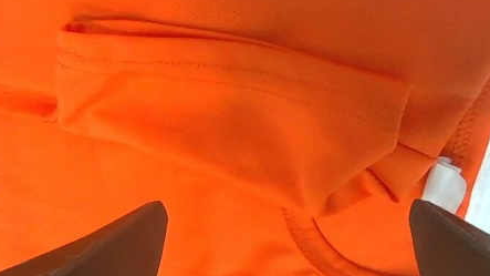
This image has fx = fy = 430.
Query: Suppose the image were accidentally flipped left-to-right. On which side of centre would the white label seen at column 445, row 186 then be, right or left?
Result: left
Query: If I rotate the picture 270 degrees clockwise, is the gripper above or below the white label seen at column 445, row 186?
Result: below
